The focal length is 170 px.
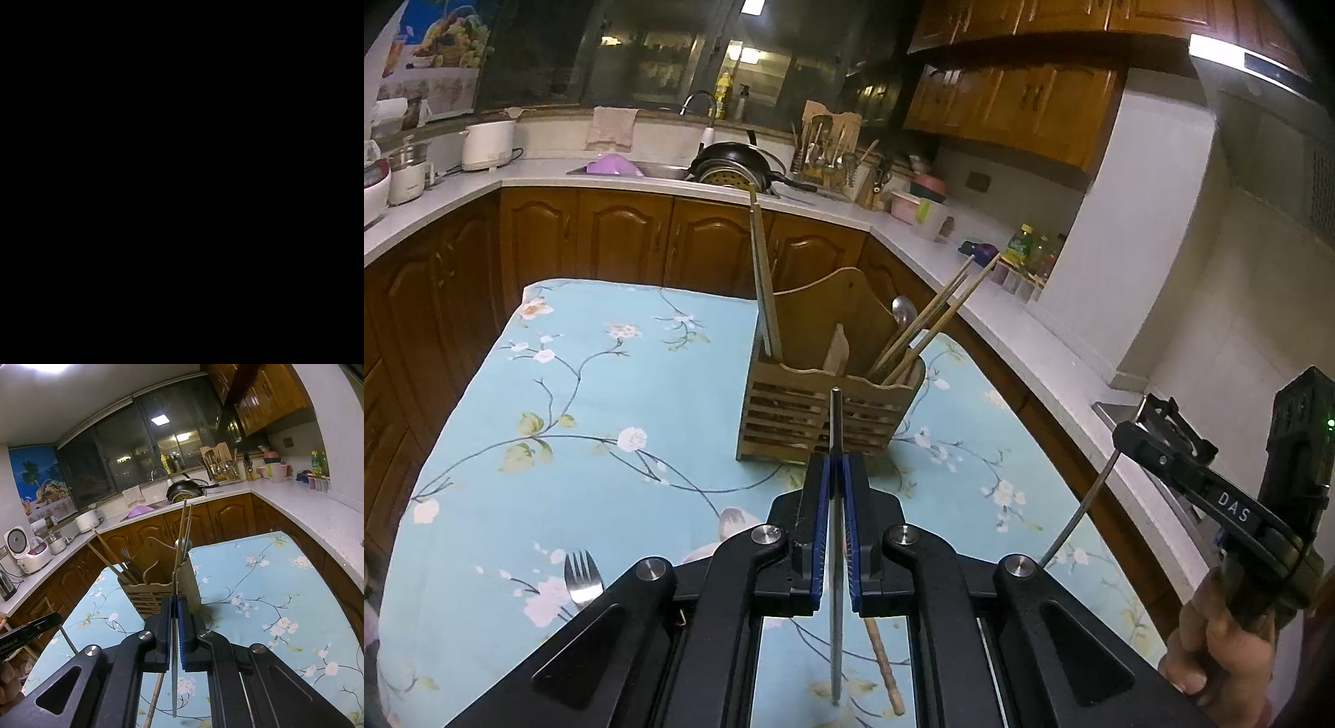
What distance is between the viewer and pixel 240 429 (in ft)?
5.068

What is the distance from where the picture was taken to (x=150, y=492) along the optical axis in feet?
6.048

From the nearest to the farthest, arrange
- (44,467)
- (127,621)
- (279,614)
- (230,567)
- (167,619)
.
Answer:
(167,619) < (279,614) < (127,621) < (230,567) < (44,467)

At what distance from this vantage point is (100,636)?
0.367 m

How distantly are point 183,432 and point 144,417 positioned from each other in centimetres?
51.4

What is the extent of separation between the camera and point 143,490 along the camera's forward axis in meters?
1.845

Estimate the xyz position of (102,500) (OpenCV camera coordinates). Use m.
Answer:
(-1.011, -0.600, 2.000)

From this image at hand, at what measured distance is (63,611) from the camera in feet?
3.137

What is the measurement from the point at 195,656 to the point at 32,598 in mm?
1194

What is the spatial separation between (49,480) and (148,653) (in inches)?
98.94

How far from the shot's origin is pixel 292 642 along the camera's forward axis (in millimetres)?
220

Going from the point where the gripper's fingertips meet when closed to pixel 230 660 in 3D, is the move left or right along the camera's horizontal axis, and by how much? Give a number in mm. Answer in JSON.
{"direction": "right", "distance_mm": 27}

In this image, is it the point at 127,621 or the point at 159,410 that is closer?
the point at 127,621

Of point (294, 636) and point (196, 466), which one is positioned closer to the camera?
point (294, 636)

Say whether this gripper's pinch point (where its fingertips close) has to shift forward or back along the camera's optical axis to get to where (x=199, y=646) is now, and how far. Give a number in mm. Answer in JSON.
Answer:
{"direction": "back", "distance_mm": 57}

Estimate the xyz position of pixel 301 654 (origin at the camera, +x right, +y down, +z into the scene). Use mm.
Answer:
(202, 174, 190)

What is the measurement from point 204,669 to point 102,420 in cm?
256.6

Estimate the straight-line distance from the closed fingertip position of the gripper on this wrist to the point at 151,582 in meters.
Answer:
0.214

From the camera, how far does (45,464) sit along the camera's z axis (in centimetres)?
157.6

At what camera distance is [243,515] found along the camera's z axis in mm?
1284

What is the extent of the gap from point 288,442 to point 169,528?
4.559 ft

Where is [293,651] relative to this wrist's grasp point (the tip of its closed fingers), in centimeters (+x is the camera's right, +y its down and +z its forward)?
(19.9, 12.8, 7.7)

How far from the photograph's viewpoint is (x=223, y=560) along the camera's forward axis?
52.8cm

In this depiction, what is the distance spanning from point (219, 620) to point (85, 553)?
4.515 ft

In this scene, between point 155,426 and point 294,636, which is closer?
point 294,636

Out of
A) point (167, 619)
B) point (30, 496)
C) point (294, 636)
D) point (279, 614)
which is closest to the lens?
point (167, 619)

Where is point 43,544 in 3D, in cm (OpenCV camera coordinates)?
(-114.8, -3.5, 109.1)
